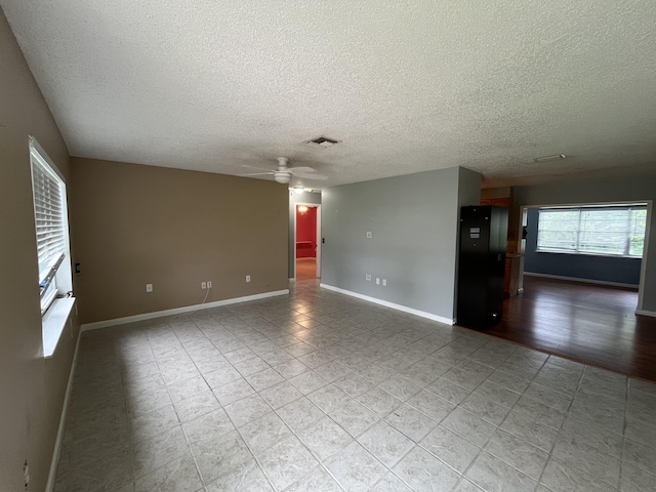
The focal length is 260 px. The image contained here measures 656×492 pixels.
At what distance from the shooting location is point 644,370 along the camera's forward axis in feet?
9.36

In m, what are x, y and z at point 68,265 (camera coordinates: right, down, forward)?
(-2.90, 0.22, 2.95)

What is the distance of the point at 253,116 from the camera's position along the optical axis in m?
2.20

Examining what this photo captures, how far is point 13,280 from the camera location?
1.17m

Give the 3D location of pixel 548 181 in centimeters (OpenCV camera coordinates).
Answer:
(450, -131, 539)

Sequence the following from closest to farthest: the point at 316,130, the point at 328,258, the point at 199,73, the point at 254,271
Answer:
the point at 199,73 → the point at 316,130 → the point at 254,271 → the point at 328,258

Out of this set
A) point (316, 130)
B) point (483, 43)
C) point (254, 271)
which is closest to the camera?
point (483, 43)

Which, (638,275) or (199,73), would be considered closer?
(199,73)

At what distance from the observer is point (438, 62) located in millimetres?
1458

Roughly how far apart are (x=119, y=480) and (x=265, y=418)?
0.89m

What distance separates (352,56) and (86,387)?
11.2 feet

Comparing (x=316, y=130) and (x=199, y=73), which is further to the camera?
(x=316, y=130)

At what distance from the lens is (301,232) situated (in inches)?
413

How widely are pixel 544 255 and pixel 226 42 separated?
33.4ft

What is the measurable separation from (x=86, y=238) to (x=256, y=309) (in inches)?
103

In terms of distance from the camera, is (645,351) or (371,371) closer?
(371,371)

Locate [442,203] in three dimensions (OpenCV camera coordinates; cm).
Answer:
(178, -66, 411)

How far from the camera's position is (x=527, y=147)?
2947mm

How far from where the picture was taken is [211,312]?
4488mm

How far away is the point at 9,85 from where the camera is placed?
1240mm

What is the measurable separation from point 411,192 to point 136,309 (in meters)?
4.77

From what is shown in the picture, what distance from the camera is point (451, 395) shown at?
2.36 metres

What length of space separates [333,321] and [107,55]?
3.73 metres
